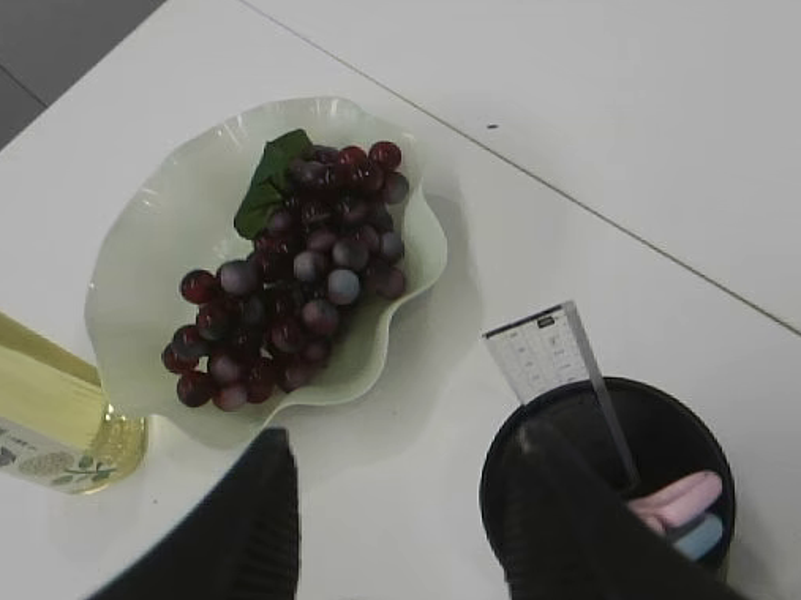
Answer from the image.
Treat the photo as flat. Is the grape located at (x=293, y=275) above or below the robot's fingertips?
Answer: The grape located at (x=293, y=275) appears above the robot's fingertips in the photo.
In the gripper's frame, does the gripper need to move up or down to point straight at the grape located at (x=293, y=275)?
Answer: In the end effector's frame, the vertical direction toward the grape located at (x=293, y=275) is down.
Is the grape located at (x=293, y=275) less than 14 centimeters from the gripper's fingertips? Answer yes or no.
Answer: no
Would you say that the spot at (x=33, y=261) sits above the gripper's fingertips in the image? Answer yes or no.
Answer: Yes.
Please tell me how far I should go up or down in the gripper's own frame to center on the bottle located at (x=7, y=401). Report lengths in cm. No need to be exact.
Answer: The TCP, moving up or down in the gripper's own frame to center on the bottle located at (x=7, y=401), needs to go 13 centimeters down.
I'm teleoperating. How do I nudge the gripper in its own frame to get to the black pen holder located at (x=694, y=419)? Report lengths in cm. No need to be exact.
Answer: Go 10 centimeters to the right, 8 centimeters down and 12 centimeters forward.
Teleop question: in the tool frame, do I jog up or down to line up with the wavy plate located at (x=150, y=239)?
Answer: In the tool frame, the vertical direction toward the wavy plate located at (x=150, y=239) is down.
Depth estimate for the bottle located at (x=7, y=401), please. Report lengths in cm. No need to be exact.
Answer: Close to 37 centimeters.
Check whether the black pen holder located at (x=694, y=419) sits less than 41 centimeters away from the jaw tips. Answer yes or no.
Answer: yes
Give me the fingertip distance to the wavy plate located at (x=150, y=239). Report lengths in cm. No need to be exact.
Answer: About 40 centimeters.
